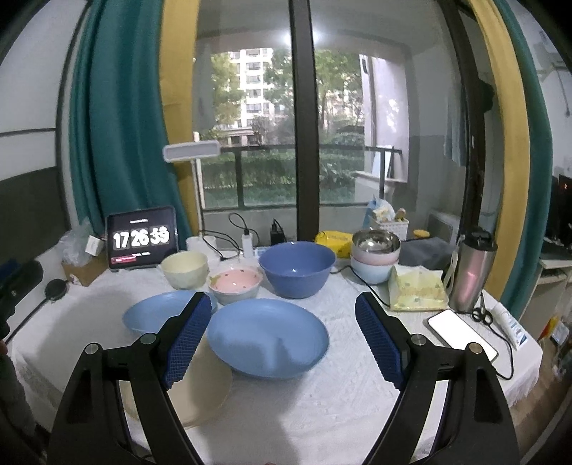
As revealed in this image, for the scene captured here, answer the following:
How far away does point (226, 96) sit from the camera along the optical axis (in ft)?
2.074

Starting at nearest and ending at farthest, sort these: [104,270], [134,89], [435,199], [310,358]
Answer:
[310,358], [134,89], [104,270], [435,199]

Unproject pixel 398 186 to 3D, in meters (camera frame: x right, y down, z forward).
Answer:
(0.458, -0.188, 0.779)

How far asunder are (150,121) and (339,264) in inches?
26.44

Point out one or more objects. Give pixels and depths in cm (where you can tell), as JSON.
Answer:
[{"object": "large blue bowl", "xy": [296, 268], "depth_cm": 53.2}, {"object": "steel bowl", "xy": [375, 243], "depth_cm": 49.7}, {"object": "table", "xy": [321, 411], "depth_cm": 21.2}, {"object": "phone", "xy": [461, 334]}, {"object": "tablet", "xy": [142, 237], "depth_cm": 57.4}]

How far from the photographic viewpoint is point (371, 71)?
60.1 cm

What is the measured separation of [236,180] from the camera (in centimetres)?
75.2

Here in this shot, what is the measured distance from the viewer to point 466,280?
0.313 meters

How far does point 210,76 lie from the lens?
59.4 centimetres

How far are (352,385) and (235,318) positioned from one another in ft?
0.729

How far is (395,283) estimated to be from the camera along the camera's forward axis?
0.388m

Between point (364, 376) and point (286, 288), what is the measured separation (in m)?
0.226

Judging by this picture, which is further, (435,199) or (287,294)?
(435,199)

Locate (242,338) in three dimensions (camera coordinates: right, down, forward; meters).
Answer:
(-0.066, 0.169, 0.325)

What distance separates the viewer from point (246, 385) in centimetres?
25.5

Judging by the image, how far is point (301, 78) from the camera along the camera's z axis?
58.2 centimetres

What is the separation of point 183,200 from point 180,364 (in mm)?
623
